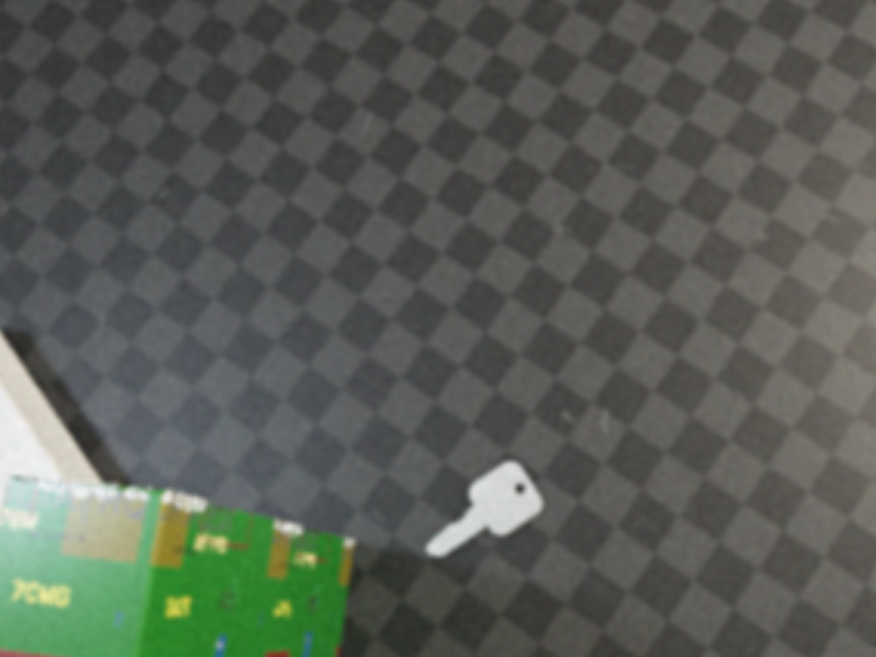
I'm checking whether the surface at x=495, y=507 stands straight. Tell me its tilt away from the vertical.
around 89 deg
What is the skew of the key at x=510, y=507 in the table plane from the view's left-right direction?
around 32 deg
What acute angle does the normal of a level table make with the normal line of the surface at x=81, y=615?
around 0 deg
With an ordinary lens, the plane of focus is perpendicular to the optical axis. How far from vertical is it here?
around 73 deg
